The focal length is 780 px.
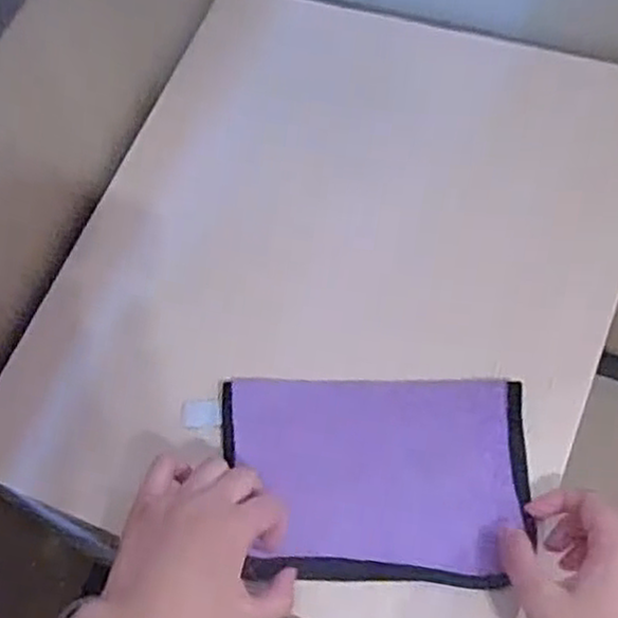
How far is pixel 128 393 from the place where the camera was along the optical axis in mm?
567

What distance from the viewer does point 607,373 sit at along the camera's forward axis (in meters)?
1.178

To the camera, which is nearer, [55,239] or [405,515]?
[405,515]

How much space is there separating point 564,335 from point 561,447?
0.282ft

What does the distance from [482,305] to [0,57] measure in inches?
14.69

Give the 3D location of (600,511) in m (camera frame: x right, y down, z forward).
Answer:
(0.168, 0.122, 0.477)

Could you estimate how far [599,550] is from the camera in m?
0.453

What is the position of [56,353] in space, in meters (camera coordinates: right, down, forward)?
(-0.195, 0.035, 0.580)

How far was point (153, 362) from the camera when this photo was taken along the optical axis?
1.908ft

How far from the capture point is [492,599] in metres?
0.493

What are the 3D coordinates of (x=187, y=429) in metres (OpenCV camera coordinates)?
(-0.089, 0.089, 0.555)

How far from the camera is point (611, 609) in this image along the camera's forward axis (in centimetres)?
43.4

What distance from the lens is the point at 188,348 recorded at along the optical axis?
23.24 inches

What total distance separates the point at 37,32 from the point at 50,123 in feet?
0.204

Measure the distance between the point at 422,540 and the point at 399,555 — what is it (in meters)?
0.019

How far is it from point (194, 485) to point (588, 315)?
30.7 centimetres

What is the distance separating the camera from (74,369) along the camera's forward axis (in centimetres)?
57.4

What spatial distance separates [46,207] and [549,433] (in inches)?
15.41

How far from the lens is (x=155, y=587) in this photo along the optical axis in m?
0.410
